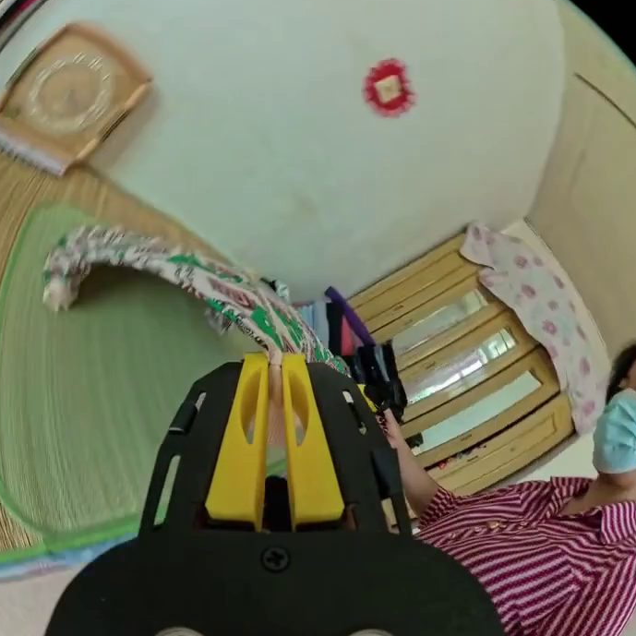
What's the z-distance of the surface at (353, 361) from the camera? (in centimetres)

It's 144.6cm away.

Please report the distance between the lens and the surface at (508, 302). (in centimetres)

170.8cm.

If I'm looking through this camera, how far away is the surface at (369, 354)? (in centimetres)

148.8cm.

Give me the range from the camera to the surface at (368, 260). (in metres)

1.900m, roughly.

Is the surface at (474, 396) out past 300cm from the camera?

No

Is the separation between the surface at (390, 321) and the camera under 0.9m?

No

